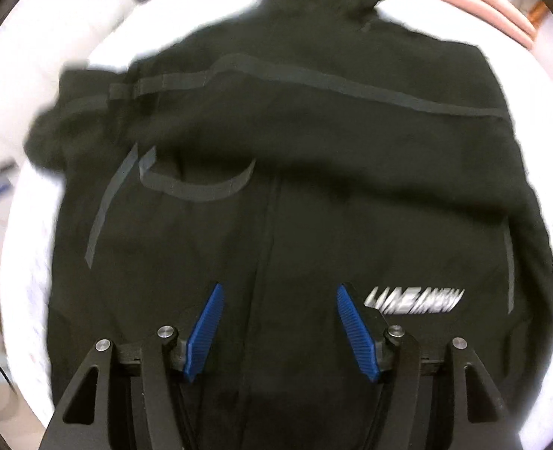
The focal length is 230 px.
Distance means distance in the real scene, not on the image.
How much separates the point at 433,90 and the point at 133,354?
10.69 inches

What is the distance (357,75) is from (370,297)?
0.17 m

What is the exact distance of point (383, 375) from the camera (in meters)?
0.06

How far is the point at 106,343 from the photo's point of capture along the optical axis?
6.3cm

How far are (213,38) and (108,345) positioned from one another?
0.28m

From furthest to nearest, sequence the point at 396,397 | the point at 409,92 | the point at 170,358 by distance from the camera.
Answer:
the point at 409,92, the point at 170,358, the point at 396,397

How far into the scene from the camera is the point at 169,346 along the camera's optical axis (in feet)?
0.22

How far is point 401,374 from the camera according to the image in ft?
0.17

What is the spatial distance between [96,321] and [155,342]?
4.62 inches

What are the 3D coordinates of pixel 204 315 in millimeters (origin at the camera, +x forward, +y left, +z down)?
(86, 30, 37)

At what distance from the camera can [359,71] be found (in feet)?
0.51

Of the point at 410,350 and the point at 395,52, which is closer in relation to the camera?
the point at 410,350

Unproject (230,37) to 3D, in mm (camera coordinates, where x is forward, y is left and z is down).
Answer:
(183, 50, -201)

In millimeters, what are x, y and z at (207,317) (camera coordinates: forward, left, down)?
(89, 29, 39)

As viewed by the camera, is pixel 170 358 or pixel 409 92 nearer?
pixel 170 358

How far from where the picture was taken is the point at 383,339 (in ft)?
0.23

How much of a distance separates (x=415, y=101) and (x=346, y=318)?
177 millimetres

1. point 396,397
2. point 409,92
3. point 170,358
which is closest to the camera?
point 396,397

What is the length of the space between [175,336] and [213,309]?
26mm

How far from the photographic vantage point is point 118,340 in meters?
0.12

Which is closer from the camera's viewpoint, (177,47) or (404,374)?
(404,374)

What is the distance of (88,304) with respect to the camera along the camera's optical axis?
130mm

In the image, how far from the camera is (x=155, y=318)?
129mm
